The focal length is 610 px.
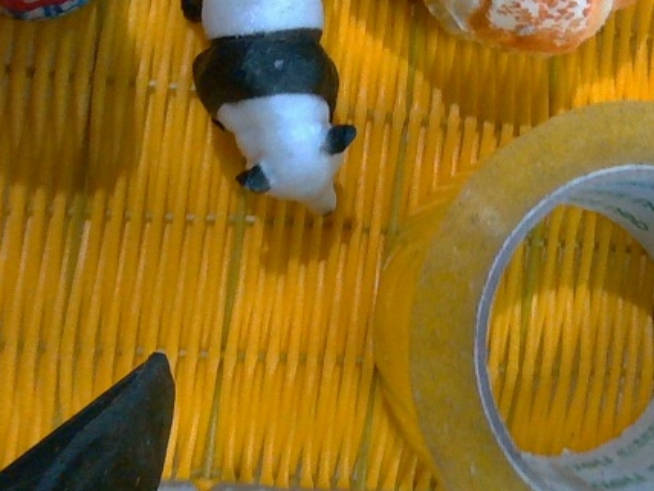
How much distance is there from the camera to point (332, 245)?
0.583ft

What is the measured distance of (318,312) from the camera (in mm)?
178

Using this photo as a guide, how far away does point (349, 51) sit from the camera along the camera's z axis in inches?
7.08

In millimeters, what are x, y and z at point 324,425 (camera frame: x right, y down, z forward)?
(-1, 52, 177)

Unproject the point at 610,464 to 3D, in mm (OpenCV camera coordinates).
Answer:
(77, 60, 161)

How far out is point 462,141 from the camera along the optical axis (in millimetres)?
182

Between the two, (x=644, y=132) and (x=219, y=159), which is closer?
(x=644, y=132)

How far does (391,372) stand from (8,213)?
11.4cm

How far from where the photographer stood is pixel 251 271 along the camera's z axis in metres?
0.176

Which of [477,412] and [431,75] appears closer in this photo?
[477,412]

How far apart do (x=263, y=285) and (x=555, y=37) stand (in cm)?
10.2

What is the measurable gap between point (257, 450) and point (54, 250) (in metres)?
0.080

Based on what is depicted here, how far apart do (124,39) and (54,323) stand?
8.1 cm

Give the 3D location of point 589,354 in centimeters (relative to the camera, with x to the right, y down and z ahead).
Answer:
(8.0, 3.3, 18.1)

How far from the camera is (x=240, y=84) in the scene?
0.444ft

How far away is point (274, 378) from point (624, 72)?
0.142 m

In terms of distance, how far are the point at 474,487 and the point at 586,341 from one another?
0.077 m

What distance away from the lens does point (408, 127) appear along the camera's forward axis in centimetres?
18.1

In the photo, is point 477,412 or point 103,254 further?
point 103,254

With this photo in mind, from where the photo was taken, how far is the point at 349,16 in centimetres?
18.0

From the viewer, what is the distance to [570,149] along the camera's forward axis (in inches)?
5.15
